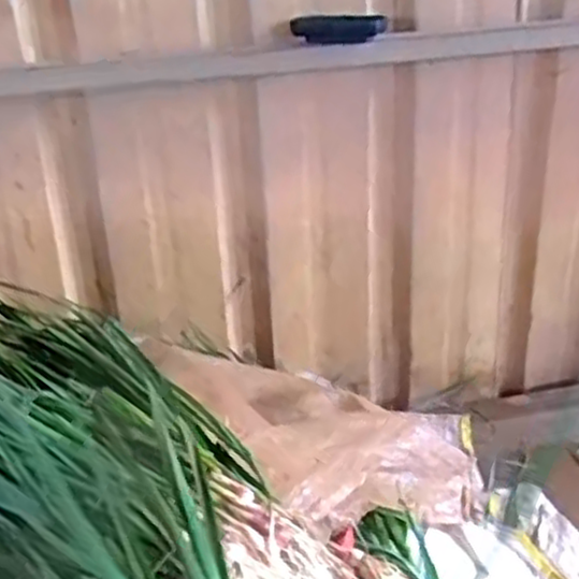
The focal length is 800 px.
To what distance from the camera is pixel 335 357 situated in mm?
1196

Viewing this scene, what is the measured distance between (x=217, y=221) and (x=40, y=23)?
32.9 cm

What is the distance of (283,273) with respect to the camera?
1.13 m

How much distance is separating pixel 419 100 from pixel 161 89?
328mm

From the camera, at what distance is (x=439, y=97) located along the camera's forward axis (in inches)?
40.33

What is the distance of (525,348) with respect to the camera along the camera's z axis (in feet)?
4.30

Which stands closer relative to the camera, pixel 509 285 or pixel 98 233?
pixel 98 233

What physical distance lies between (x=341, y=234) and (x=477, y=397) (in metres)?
0.37

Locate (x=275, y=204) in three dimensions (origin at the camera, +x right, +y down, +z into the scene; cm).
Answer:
(-1.9, -11.6, 108.5)

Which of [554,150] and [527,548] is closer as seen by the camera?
[527,548]

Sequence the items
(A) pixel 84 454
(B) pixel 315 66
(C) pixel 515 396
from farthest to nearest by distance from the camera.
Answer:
(C) pixel 515 396
(B) pixel 315 66
(A) pixel 84 454

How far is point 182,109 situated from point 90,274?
256mm

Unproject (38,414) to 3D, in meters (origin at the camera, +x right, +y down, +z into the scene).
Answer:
(-0.175, 0.087, 0.566)

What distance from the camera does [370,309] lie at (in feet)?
3.86

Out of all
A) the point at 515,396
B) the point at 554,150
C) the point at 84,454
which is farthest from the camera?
the point at 515,396

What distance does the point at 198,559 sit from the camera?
473 millimetres

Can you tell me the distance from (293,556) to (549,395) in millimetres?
864

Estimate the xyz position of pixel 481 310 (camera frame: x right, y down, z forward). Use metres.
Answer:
(0.303, 0.034, 1.247)

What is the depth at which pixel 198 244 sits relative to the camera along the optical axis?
1089 mm

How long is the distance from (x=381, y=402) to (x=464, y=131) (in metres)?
0.43

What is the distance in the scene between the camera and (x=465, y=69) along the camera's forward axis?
3.285 feet

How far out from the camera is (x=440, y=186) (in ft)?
3.68
